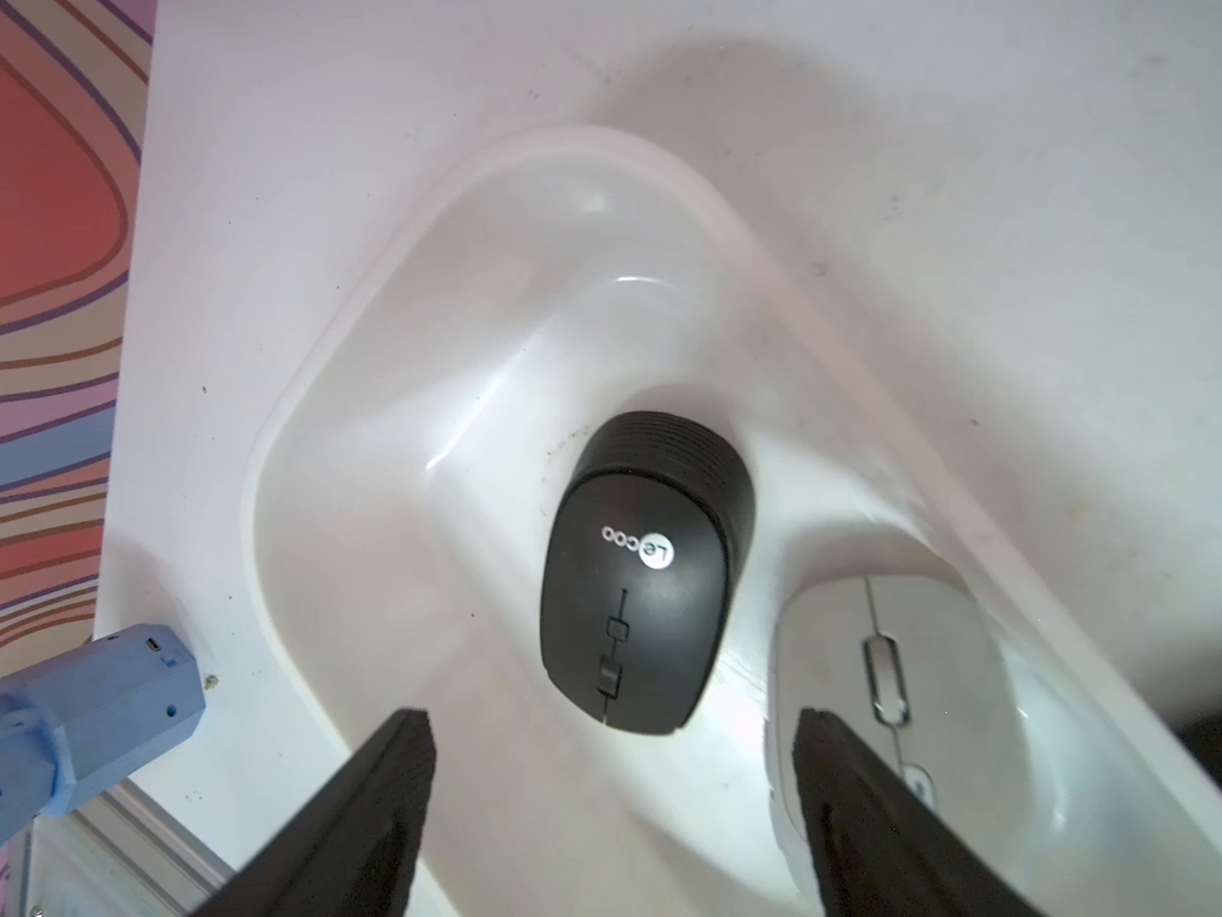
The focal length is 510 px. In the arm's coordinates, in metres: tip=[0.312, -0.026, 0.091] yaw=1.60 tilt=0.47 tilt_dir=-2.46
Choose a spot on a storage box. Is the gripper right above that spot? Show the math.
Storage box: pixel (349, 333)
Going straight down, the gripper lands at: (665, 617)
Gap right in the image ≈ -0.079 m
Gap up in the image ≈ 0.074 m
Image right, in the arm's axes = (cos(yaw), sin(yaw)) = (cos(1.60), sin(1.60)) = (-0.029, 1.000)
Image up, in the arm's axes = (-sin(yaw), cos(yaw)) = (-1.000, -0.029)
Move = gap right × image right + gap up × image up = -0.079 × (-0.029, 1.000) + 0.074 × (-1.000, -0.029) = (-0.072, -0.081) m
Goal = tip + move = (0.312, -0.026) + (-0.072, -0.081) = (0.240, -0.107) m
Distance to move = √((-0.072)² + (-0.081)²) = 0.108 m
Lined up (within 0.02 m)? 0.108 ≥ 0.02, so no
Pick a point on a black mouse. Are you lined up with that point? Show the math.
Black mouse: pixel (639, 571)
Going straight down, the gripper lands at: (665, 617)
Gap right in the image ≈ -0.008 m
Gap up in the image ≈ 0.012 m
Image right, in the arm's axes = (cos(yaw), sin(yaw)) = (cos(1.60), sin(1.60)) = (-0.029, 1.000)
Image up, in the arm's axes = (-sin(yaw), cos(yaw)) = (-1.000, -0.029)
Move = gap right × image right + gap up × image up = -0.008 × (-0.029, 1.000) + 0.012 × (-1.000, -0.029) = (-0.012, -0.008) m
Goal = tip + move = (0.312, -0.026) + (-0.012, -0.008) = (0.300, -0.034) m
Distance to move = √((-0.012)² + (-0.008)²) = 0.014 m
Lined up (within 0.02 m)? 0.014 < 0.02, so yes
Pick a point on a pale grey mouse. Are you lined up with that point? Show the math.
Pale grey mouse: pixel (889, 675)
Going straight down, the gripper lands at: (665, 617)
Gap right in the image ≈ 0.058 m
Gap up in the image ≈ -0.007 m
Image right, in the arm's axes = (cos(yaw), sin(yaw)) = (cos(1.60), sin(1.60)) = (-0.029, 1.000)
Image up, in the arm's axes = (-sin(yaw), cos(yaw)) = (-1.000, -0.029)
Move = gap right × image right + gap up × image up = 0.058 × (-0.029, 1.000) + (-0.007) × (-1.000, -0.029) = (0.005, 0.058) m
Goal = tip + move = (0.312, -0.026) + (0.005, 0.058) = (0.317, 0.032) m
Distance to move = √(0.005² + 0.058²) = 0.058 m
Lined up (within 0.02 m)? 0.058 ≥ 0.02, so no
